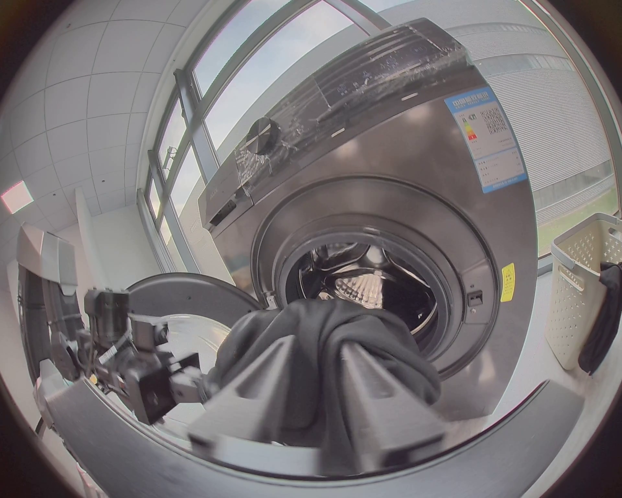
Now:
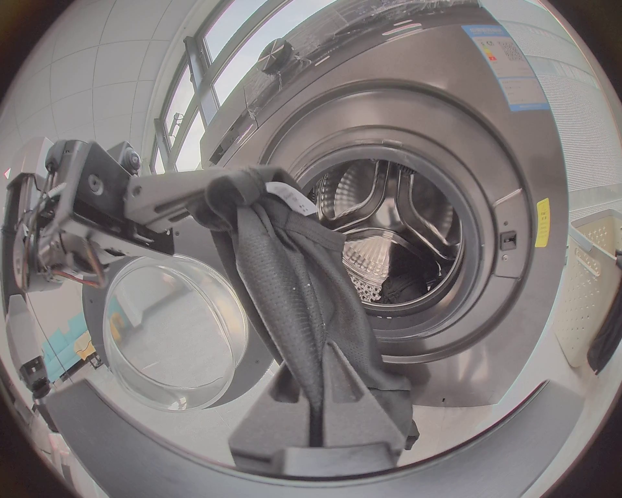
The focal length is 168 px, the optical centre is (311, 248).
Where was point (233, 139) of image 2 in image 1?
[230, 210]
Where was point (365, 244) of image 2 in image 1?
[357, 280]
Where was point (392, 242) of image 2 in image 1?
[382, 278]
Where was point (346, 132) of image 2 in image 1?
[331, 218]
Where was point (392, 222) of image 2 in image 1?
[381, 260]
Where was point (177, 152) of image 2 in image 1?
[171, 184]
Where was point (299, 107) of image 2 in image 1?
[288, 193]
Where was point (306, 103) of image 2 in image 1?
[294, 190]
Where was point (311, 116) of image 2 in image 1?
[299, 200]
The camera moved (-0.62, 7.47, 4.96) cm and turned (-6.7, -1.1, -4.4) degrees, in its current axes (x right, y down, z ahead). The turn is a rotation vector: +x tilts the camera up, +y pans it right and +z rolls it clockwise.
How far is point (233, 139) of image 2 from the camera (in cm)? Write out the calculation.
Same point in image 1: (230, 210)
Lens distortion: too large to triangulate
Estimated depth: about 26.3 cm
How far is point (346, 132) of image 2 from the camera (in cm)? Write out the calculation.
Same point in image 1: (331, 218)
Lens distortion: too large to triangulate
Estimated depth: about 18.0 cm
